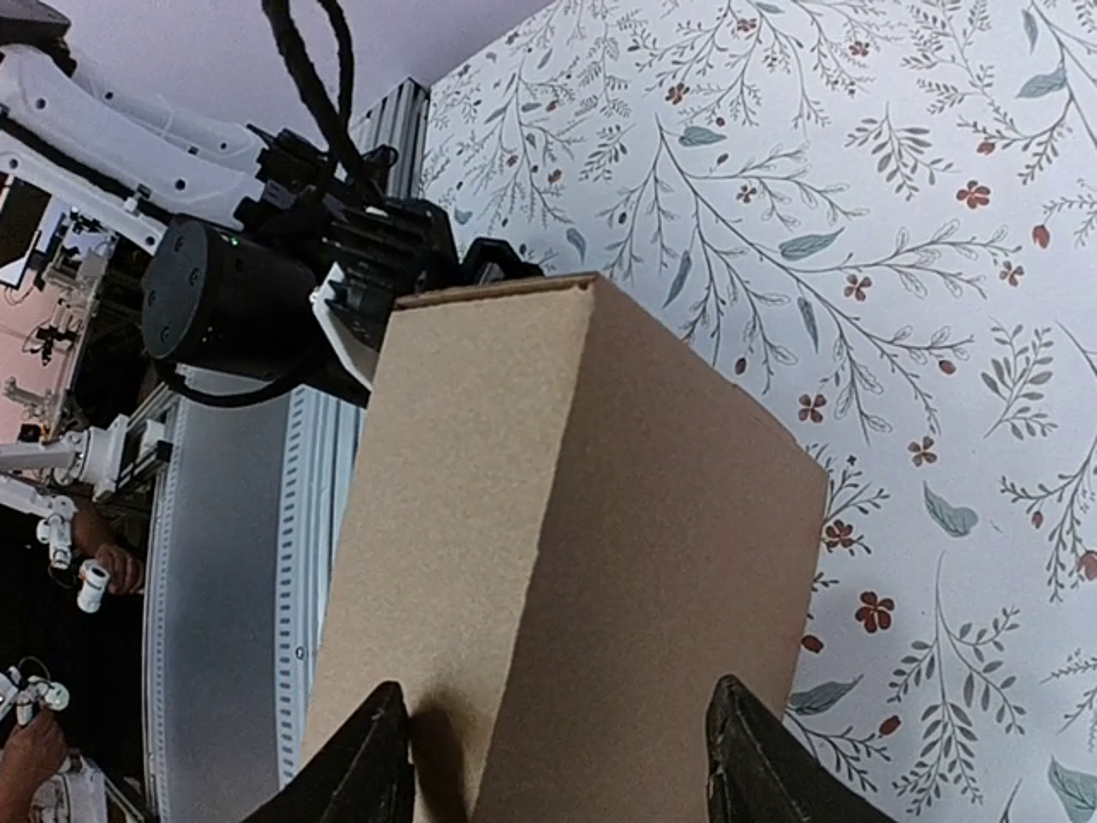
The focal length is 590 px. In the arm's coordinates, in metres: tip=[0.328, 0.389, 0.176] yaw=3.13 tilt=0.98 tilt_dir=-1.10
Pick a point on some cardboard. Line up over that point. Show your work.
Cardboard: pixel (580, 540)
Going straight down, the gripper lands at: (558, 709)
Gap right in the picture ≈ 0.007 m
Gap up in the picture ≈ 0.029 m
Picture right, in the arm's axes = (cos(yaw), sin(yaw)) = (cos(3.13), sin(3.13)) = (-1.000, 0.012)
Picture up, in the arm's axes = (-sin(yaw), cos(yaw)) = (-0.012, -1.000)
Move = gap right × picture right + gap up × picture up = 0.007 × (-1.000, 0.012) + 0.029 × (-0.012, -1.000) = (-0.007, -0.029) m
Goal = tip + move = (0.328, 0.389) + (-0.007, -0.029) = (0.321, 0.360) m
Length of the move = √((-0.007)² + (-0.029)²) = 0.030 m
Lined up before the move (within 0.02 m)? 0.030 ≥ 0.02, so no
